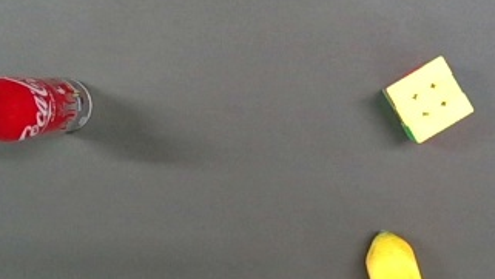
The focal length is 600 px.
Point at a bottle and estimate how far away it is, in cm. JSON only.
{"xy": [6, 110], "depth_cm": 44.5}
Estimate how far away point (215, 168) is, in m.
0.58
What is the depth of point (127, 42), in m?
0.57
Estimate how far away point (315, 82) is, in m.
0.57
